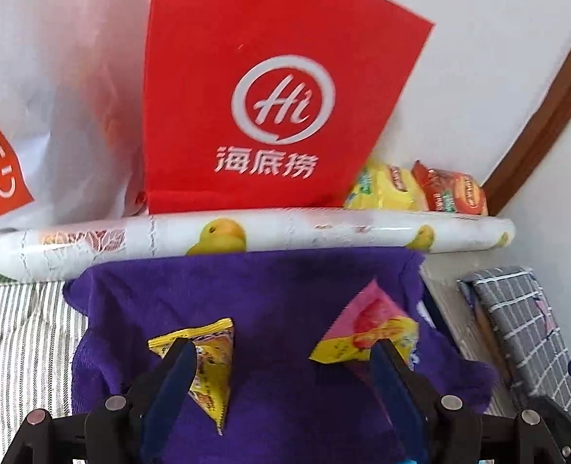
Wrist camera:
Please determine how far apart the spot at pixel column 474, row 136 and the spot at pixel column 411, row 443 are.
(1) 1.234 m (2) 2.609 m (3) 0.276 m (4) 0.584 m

4

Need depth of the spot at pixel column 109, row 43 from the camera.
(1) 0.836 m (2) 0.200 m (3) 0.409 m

2

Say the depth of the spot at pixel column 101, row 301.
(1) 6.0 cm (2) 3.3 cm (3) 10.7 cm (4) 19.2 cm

4

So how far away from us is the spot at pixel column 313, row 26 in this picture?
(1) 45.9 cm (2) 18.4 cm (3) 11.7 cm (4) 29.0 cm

2

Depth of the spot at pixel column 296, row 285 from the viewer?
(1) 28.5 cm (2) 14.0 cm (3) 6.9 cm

1

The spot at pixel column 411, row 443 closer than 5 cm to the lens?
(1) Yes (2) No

2

